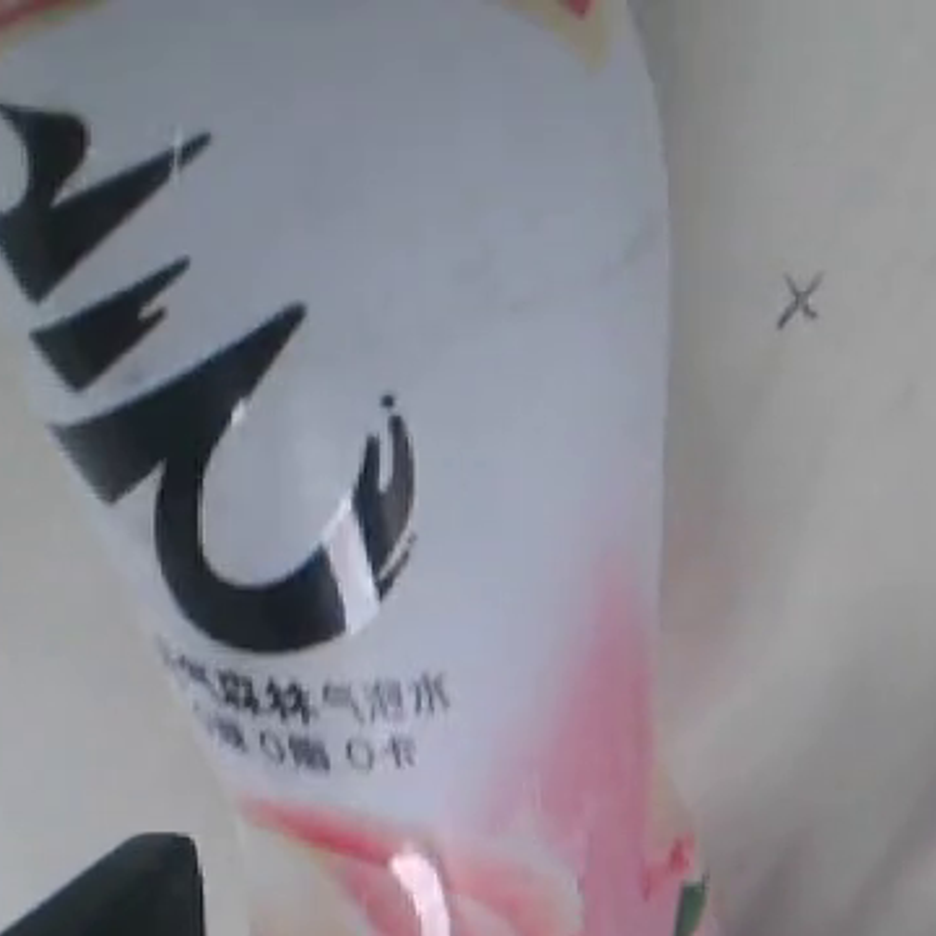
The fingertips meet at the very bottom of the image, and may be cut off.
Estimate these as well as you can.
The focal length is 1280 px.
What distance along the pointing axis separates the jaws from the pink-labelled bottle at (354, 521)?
~8 mm
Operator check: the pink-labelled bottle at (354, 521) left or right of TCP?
Left
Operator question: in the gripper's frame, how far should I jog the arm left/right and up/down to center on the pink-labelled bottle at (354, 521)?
20 mm left / 36 mm up
